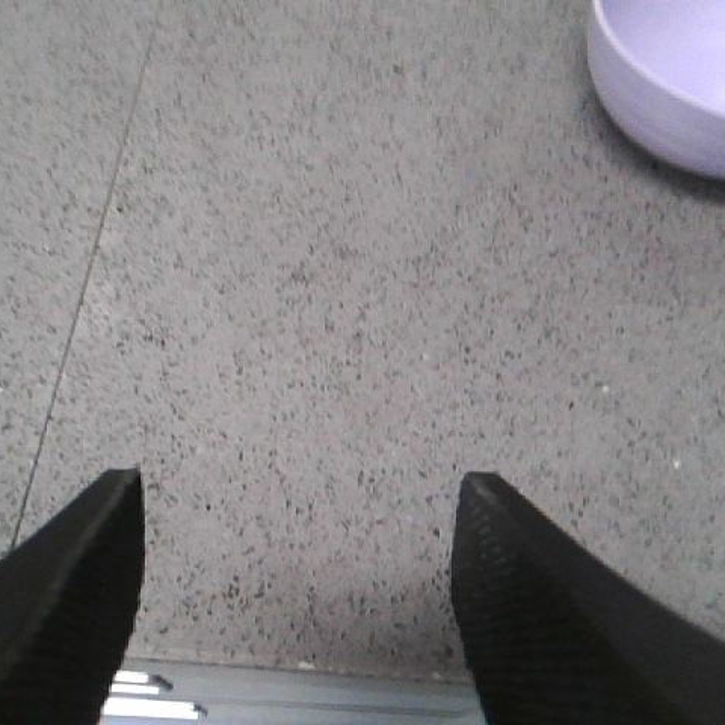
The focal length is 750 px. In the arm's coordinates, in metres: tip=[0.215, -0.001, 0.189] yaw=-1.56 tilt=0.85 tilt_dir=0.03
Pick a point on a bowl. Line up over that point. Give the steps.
Bowl: pixel (689, 74)
Where the gripper would land: (300, 631)
Gap right in the picture ≈ 0.178 m
Gap up in the picture ≈ 0.246 m
Picture right, in the arm's axes = (cos(yaw), sin(yaw)) = (cos(-1.56), sin(-1.56)) = (0.011, -1.000)
Picture up, in the arm's axes = (-sin(yaw), cos(yaw)) = (1.000, 0.011)
Move = gap right × picture right + gap up × picture up = 0.178 × (0.011, -1.000) + 0.246 × (1.000, 0.011) = (0.248, -0.175) m
Goal = tip + move = (0.215, -0.001) + (0.248, -0.175) = (0.463, -0.176) m
Length of the move = √(0.248² + (-0.175)²) = 0.304 m
Lined up before the move (within 0.02 m)? 0.304 ≥ 0.02, so no
